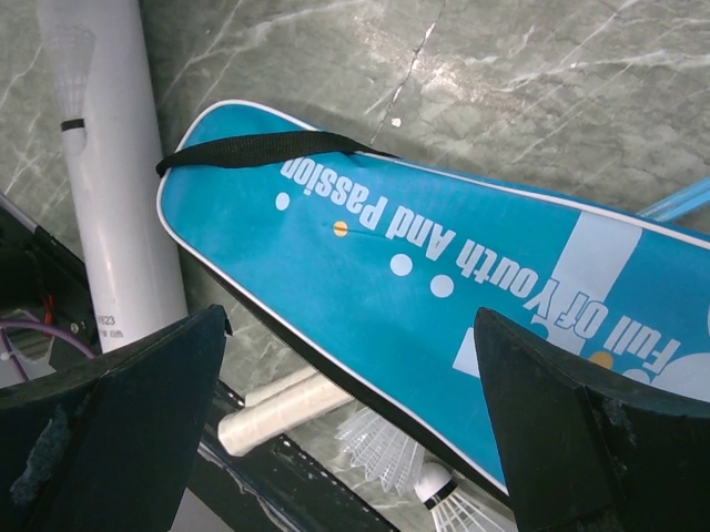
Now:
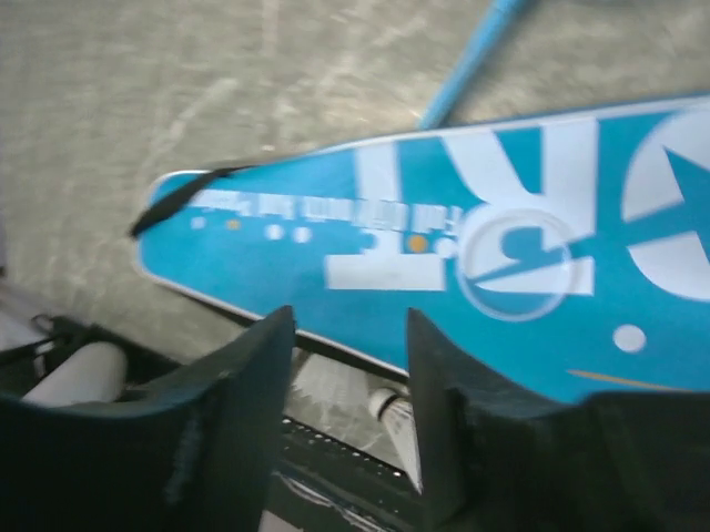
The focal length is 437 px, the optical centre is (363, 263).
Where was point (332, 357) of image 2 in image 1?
[412, 439]
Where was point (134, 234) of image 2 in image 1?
[163, 168]
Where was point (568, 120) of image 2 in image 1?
out of view
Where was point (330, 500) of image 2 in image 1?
out of view
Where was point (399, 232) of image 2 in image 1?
[585, 339]
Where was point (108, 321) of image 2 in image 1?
[62, 234]
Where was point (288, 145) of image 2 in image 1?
[430, 135]
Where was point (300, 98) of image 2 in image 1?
[472, 77]
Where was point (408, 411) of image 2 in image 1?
[468, 512]
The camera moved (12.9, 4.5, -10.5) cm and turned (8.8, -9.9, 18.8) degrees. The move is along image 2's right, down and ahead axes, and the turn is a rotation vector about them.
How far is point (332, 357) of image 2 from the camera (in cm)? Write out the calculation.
Same point in image 1: (412, 439)
Lens distortion: small
With the camera's turn undone = (412, 439) rotated by (-8.8, 9.9, -18.8) degrees = (571, 490)
Parallax in x = 571 - 332 = 239 px
Pixels from centre = 571 - 363 = 208 px
Depth = (focal length * move right - pixels from centre * move ahead) / parallax = (437 * 12.9 - 208 * (-10.5)) / 239 = (5637.3 - (-2184)) / 239 = 7821.3 / 239 = 32.7 cm
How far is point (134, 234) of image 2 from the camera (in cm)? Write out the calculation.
Same point in image 1: (163, 168)
Lens distortion: small
With the camera's turn undone = (163, 168) rotated by (-8.8, 9.9, -18.8) degrees = (241, 292)
Parallax in x = 241 - 134 = 107 px
Pixels from centre = 241 - 363 = -122 px
Depth = (focal length * move right - pixels from centre * move ahead) / parallax = (437 * 12.9 - (-122) * (-10.5)) / 107 = (5637.3 - 1281) / 107 = 4356.3 / 107 = 40.7 cm
